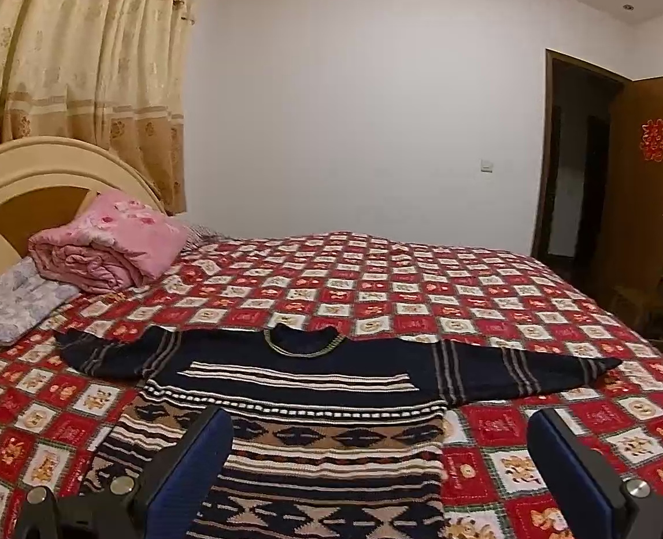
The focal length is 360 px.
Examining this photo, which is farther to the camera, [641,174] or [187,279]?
[641,174]

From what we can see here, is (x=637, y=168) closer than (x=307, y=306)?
No

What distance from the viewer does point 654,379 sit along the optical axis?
47.5 centimetres

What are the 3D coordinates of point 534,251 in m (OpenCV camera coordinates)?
(1.548, -0.168, 2.411)

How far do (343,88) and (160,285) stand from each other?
1836 millimetres

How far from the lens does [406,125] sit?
224.1cm

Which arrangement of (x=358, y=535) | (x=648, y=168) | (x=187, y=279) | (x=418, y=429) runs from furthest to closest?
1. (x=648, y=168)
2. (x=187, y=279)
3. (x=418, y=429)
4. (x=358, y=535)

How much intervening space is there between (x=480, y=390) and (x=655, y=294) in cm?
224.9

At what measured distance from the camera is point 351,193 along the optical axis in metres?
2.36

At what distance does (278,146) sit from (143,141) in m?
0.92

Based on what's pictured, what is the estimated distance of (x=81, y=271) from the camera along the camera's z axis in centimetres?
93.1

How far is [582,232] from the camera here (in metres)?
3.62

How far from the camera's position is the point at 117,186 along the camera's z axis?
140.4cm

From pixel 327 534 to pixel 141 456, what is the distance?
255 mm

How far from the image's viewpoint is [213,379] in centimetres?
54.3

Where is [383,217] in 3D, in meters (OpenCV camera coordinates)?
(0.349, -0.356, 2.398)

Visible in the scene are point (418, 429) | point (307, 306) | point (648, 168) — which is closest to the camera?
point (418, 429)

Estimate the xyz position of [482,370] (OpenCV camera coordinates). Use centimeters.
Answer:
(26.3, 17.6, 56.4)

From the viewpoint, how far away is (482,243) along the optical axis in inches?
95.06

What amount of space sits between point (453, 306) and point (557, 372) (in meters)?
0.36

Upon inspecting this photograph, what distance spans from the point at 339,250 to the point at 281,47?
1.63 meters

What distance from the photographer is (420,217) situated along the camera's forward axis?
2393 mm

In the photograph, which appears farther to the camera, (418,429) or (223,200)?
(223,200)
